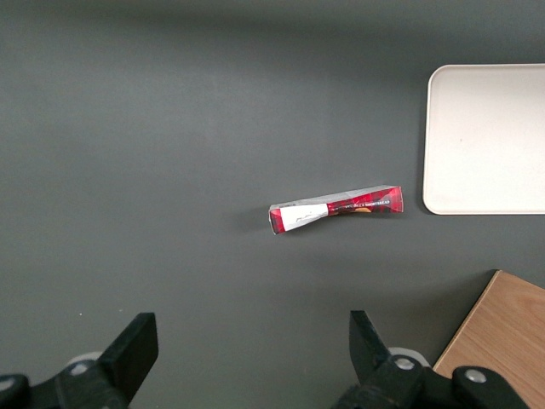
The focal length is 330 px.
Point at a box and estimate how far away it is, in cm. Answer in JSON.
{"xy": [336, 209], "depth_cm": 51.5}
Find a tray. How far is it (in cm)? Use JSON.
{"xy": [485, 136], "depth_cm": 59.7}
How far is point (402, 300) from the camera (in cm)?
64.7
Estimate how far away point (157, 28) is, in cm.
59.4
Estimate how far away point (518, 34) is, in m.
0.574
